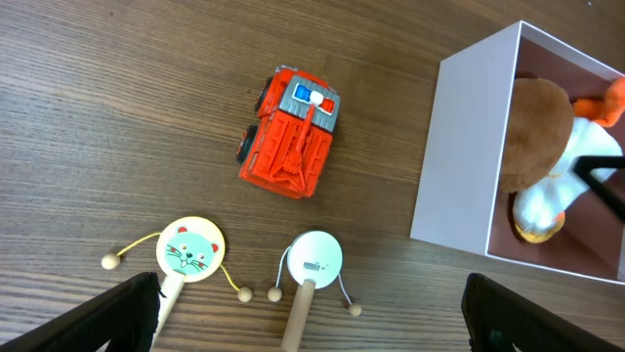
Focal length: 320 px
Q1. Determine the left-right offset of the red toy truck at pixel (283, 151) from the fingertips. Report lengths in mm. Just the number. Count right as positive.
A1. -19

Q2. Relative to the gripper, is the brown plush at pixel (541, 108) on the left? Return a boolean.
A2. False

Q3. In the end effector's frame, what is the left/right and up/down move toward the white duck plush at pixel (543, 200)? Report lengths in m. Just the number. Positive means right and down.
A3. 0.238, 0.093

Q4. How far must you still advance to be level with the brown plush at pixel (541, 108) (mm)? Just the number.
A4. 199

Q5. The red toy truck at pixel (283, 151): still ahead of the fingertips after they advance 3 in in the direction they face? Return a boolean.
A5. True

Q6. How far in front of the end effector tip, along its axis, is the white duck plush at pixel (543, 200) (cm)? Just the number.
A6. 21.0

